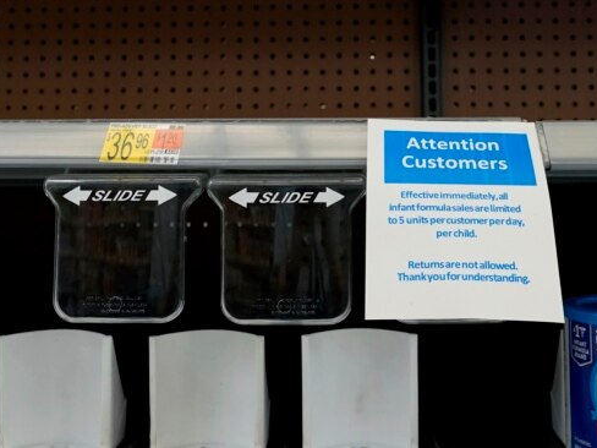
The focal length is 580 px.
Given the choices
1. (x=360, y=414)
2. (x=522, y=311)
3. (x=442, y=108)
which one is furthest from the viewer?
(x=442, y=108)

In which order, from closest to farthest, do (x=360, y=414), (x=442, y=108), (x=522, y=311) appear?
(x=522, y=311)
(x=360, y=414)
(x=442, y=108)

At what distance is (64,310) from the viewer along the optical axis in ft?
2.79

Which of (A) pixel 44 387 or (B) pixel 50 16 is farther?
(B) pixel 50 16

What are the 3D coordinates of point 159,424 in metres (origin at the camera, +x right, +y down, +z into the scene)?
(-0.19, 0.28, 0.81)

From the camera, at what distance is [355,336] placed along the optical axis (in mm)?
821

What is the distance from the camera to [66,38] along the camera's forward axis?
1158mm

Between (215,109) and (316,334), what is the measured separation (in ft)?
1.71

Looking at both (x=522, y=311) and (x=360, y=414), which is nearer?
(x=522, y=311)

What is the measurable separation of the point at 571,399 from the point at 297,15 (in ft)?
2.70

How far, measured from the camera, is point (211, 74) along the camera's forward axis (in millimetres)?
1127

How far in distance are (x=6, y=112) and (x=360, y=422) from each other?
35.0 inches

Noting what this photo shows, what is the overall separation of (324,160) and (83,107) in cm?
68

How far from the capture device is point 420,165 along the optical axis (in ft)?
2.00

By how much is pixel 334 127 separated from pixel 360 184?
154 mm

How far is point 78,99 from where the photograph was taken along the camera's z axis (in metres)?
1.15

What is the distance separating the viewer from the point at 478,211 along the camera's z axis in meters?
0.58

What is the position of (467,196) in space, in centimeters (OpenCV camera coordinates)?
(18, -3, 59)

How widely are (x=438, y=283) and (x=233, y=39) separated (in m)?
0.74

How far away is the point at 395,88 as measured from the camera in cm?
109

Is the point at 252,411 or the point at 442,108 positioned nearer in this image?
the point at 252,411

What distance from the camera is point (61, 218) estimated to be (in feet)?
2.71

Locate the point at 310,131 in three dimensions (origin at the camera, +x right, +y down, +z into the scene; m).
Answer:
(0.01, -0.10, 0.65)
